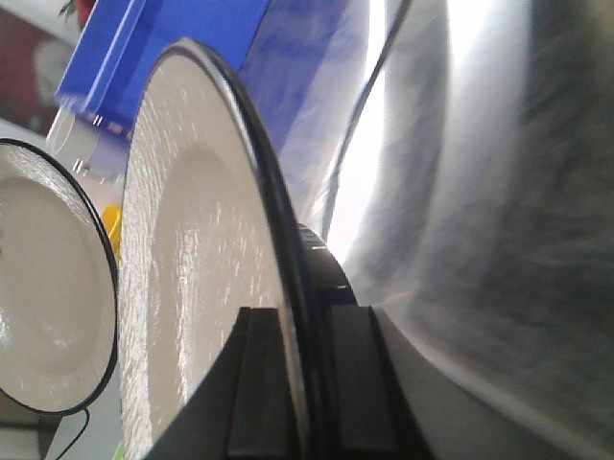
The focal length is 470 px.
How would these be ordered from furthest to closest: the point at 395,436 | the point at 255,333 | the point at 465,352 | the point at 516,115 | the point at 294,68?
1. the point at 294,68
2. the point at 516,115
3. the point at 465,352
4. the point at 255,333
5. the point at 395,436

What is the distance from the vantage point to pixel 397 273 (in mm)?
331

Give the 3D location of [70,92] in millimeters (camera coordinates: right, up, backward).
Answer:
(-380, 200, -770)

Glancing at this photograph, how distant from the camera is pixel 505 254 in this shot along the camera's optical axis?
282 mm

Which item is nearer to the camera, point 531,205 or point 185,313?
point 185,313

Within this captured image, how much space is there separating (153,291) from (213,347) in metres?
0.054

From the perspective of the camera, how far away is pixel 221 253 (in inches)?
7.25

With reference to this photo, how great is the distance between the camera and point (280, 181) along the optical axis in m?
0.097

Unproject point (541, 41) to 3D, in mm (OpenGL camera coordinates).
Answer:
(160, 119, -325)

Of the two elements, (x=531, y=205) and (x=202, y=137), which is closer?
(x=202, y=137)

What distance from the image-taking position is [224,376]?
8.5 cm

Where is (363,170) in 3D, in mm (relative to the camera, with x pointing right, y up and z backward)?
(50, 40, -414)

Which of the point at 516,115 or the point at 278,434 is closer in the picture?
the point at 278,434

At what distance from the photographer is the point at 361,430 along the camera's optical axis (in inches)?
2.83

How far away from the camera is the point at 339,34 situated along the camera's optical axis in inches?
21.07

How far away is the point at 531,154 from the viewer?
0.980ft

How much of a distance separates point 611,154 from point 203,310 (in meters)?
0.231

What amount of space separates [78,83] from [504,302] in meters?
0.760

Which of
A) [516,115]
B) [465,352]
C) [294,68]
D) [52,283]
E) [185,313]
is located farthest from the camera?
[294,68]

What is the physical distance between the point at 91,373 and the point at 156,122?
0.250 m

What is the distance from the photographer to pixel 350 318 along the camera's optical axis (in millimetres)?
98

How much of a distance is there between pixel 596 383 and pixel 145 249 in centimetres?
22.1

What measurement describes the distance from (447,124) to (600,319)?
0.185 m
